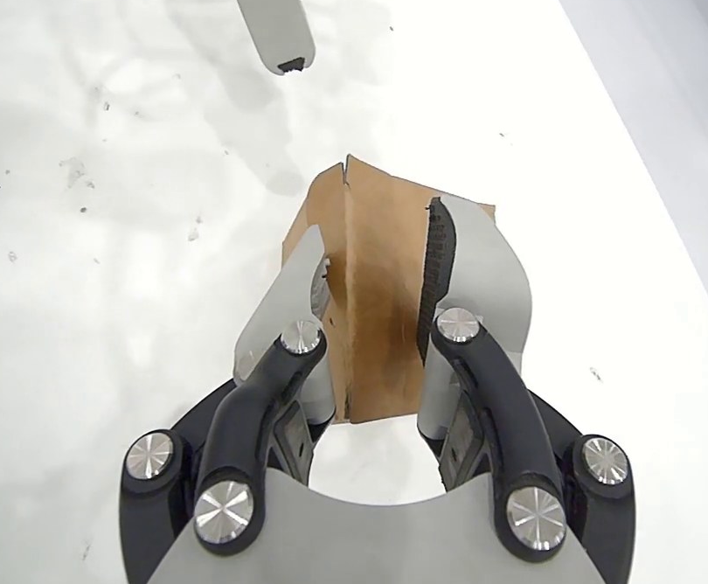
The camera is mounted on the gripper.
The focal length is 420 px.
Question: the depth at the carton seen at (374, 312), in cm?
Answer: 11.8 centimetres

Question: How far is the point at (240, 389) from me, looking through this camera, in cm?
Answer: 8.5 centimetres

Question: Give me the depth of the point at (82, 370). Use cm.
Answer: 20.2 centimetres

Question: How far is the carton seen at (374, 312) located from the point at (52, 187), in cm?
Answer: 18.4 centimetres

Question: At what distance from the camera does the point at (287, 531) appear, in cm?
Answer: 6.4 centimetres

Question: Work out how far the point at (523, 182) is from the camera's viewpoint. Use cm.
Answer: 28.8 centimetres

